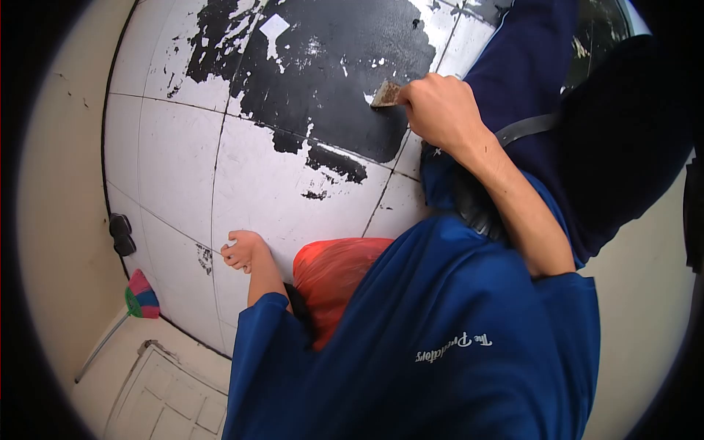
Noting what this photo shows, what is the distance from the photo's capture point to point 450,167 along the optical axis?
0.966 feet

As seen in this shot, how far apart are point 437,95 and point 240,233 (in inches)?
20.71

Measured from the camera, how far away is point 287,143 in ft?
1.432

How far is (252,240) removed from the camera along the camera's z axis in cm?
49.8

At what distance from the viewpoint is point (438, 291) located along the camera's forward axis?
0.191 meters

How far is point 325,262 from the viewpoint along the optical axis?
427 mm

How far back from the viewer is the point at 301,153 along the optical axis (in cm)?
44.5

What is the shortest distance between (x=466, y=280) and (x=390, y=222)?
0.306 m

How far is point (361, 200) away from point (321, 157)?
4.93 inches

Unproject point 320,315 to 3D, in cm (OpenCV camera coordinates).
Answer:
(-6.8, 17.3, 35.8)

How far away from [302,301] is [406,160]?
1.134 ft

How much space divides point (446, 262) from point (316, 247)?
0.340 m

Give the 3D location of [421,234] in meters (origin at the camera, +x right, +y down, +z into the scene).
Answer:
(0.079, 0.024, 0.278)

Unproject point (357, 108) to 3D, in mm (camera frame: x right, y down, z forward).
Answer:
(-5, -208, 399)

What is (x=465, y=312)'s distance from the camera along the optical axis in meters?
0.172

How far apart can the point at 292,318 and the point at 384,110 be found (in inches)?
15.74

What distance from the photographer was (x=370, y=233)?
51.4cm

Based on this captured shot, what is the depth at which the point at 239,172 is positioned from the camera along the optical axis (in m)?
0.475

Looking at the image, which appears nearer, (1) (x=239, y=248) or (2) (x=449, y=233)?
(2) (x=449, y=233)
